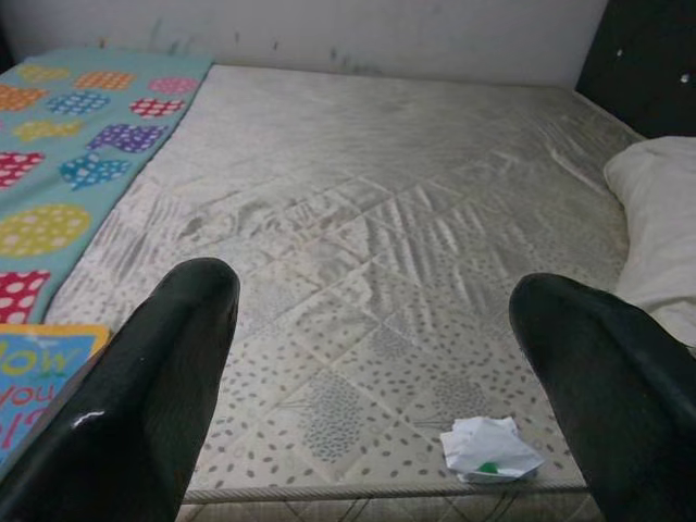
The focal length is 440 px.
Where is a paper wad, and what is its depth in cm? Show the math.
Location: (489, 447)
Endpoints: (444, 452), (531, 447)
Apparent span = sqrt((531 - 444)**2 + (452 - 447)**2) = 87 px
Physical span ~ 8.4 cm
Depth = focal length * physical span / apparent span = 440 * 8.4 / 87 = 42.5 cm
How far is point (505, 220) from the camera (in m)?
0.841
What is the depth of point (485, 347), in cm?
57.8
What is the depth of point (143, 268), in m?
0.647
